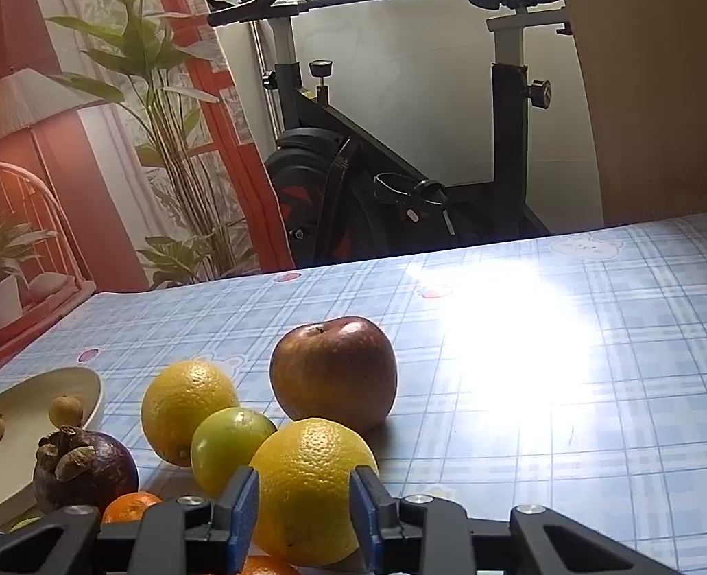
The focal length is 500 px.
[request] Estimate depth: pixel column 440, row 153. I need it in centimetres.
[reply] 145.5 centimeters
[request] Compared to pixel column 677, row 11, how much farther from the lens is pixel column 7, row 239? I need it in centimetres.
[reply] 49.6 centimeters
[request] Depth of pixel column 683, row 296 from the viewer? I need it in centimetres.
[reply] 32.5 centimeters
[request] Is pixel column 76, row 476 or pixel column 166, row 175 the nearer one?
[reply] Pixel column 76, row 476
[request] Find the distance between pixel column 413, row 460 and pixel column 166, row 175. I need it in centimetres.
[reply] 106.0 centimeters
